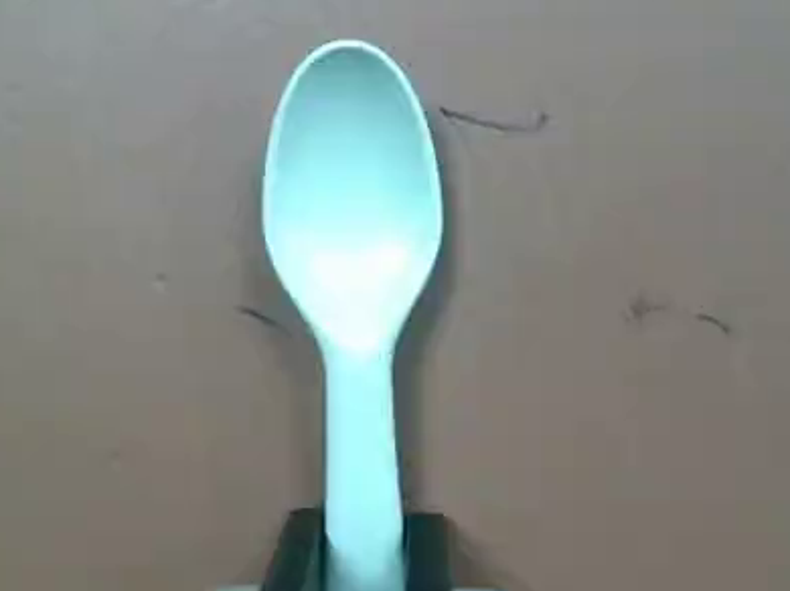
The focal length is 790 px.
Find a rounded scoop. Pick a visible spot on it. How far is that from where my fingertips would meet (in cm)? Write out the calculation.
Where the fingertips would meet: pixel (370, 551), depth: about 15.6 cm
Rounded scoop: pixel (351, 181), depth: about 15.0 cm
Forward = object depth - fingertip depth = 15.0 - 15.6 = -0.6 cm
Right of the fingertips: about -0.3 cm
Down from the fingertips: about -7.3 cm
Straight-line distance = sqrt(forward^2 + right^2 + down^2) = sqrt((-0.6)^2 + (-0.3)^2 + (-7.3)^2) = 7.3 cm
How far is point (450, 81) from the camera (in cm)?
15.1
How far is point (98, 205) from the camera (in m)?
0.154
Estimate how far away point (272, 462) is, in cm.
15.7
